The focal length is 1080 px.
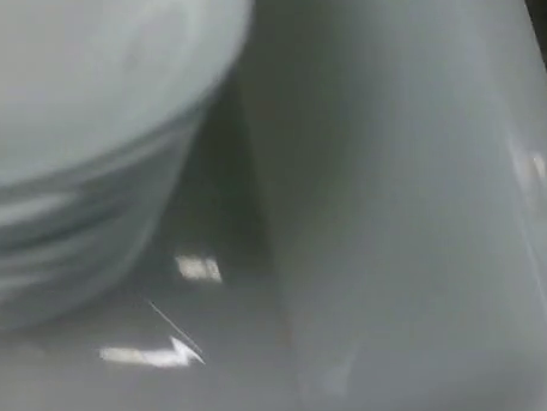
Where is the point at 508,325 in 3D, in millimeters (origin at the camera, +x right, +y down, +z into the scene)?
(54, 27, 245)

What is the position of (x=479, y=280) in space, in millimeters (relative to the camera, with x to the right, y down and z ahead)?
(49, 18, 257)

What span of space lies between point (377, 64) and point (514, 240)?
0.264 feet

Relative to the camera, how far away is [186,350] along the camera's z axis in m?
0.350

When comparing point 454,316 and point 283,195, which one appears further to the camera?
point 283,195

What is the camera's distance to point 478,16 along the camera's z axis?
25.9cm

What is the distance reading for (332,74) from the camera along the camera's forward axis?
0.330 meters

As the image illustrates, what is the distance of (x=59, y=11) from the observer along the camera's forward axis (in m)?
0.264

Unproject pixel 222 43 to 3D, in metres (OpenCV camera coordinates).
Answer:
(-0.011, -0.036, 0.243)

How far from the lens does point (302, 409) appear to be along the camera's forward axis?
13.81 inches

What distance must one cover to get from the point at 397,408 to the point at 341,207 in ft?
0.214

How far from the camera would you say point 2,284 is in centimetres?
25.6

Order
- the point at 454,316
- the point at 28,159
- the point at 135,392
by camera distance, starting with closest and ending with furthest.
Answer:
1. the point at 28,159
2. the point at 454,316
3. the point at 135,392

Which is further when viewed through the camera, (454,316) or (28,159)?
(454,316)

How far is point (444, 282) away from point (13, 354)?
0.142 metres

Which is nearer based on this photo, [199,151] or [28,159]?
[28,159]

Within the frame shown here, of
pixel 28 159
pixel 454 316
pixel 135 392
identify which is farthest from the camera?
pixel 135 392

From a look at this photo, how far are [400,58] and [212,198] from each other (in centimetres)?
10.6

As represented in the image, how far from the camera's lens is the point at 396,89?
29.3cm

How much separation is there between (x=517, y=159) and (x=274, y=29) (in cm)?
14.7

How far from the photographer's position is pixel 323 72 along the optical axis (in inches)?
13.22

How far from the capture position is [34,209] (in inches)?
9.04

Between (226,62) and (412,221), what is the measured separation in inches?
3.00
